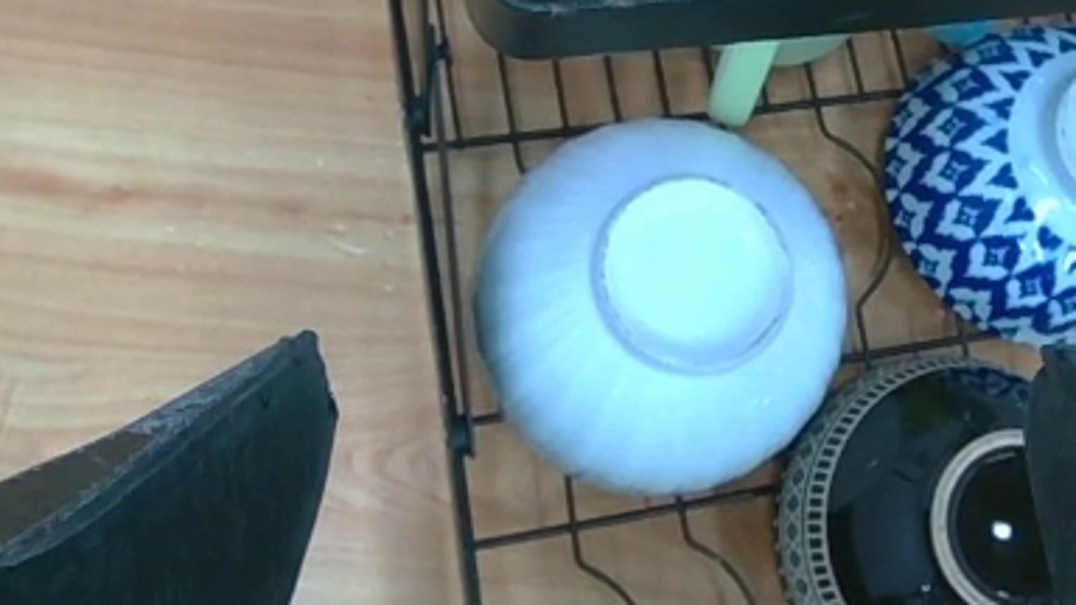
Could the gripper sweep through the whole left half of the photo and hit the blue patterned bowl near column 1049, row 175? Answer: No
After turning this image 90 degrees to the left, is the blue patterned bowl near column 1049, row 175 in the bottom or top half? Answer: Top
